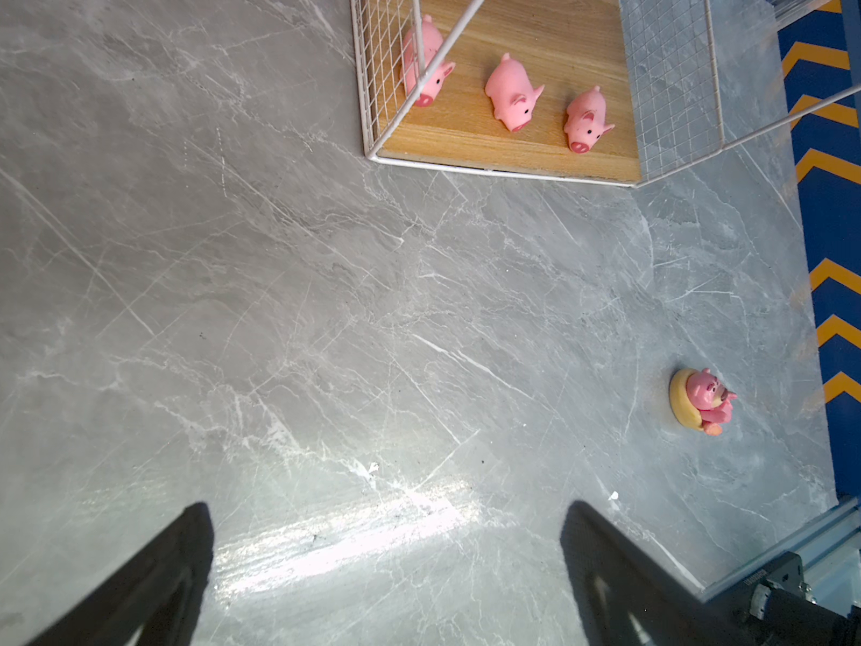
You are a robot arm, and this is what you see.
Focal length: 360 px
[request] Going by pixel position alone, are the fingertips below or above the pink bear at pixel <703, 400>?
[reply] below
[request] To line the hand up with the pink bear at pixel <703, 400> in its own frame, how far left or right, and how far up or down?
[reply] 315 mm right / 143 mm down
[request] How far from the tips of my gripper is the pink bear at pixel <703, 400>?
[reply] 411 mm
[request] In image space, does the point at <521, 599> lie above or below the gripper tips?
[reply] below
